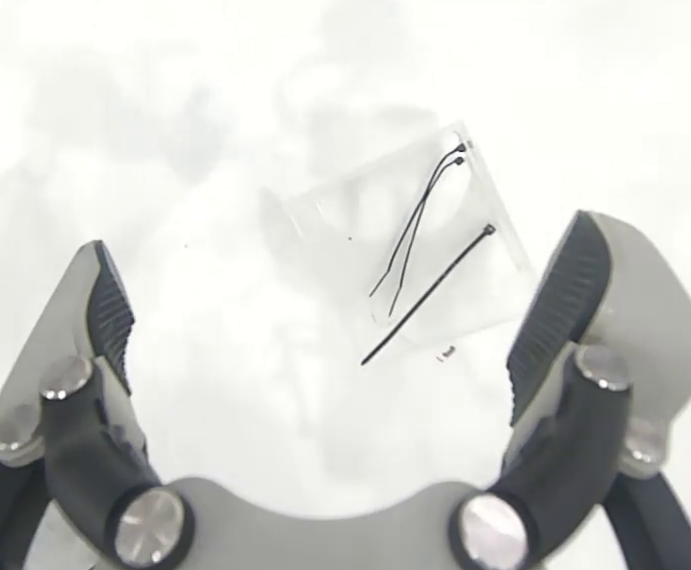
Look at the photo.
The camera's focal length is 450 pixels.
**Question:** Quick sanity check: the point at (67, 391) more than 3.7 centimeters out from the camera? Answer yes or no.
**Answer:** Yes

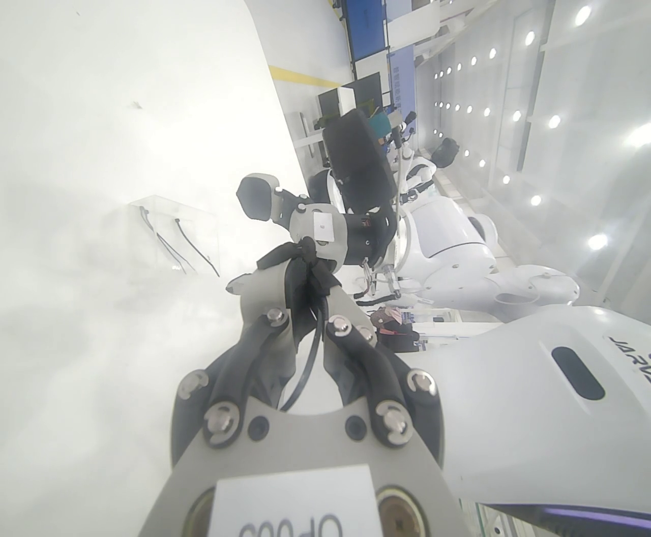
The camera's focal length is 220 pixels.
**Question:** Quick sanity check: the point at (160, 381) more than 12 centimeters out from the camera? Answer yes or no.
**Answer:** Yes

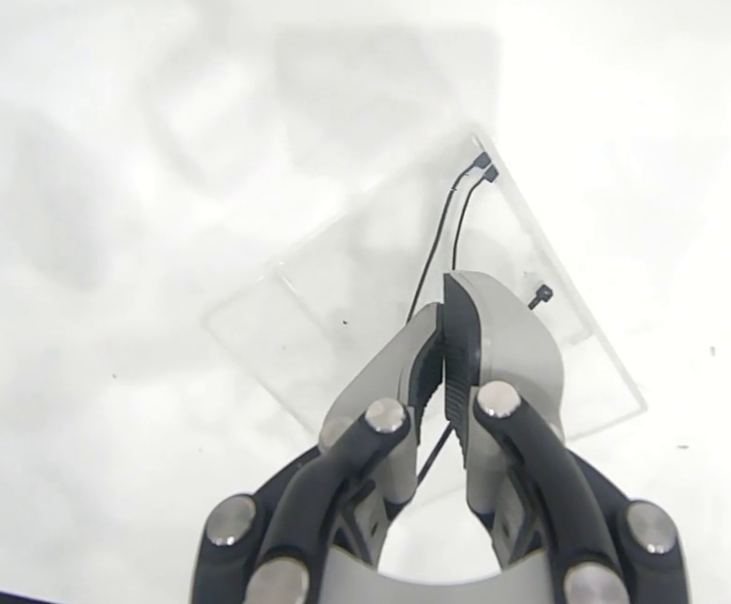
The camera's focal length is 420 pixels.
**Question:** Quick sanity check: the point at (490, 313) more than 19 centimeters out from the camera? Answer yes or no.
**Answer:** No

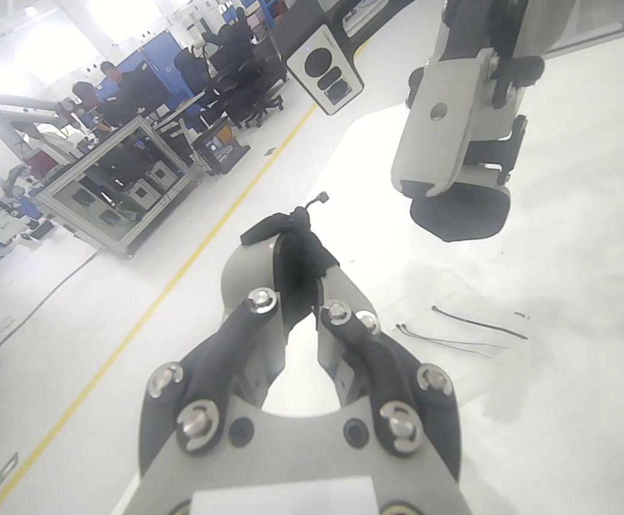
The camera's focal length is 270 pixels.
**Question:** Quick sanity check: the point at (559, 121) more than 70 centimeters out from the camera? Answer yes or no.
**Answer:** No

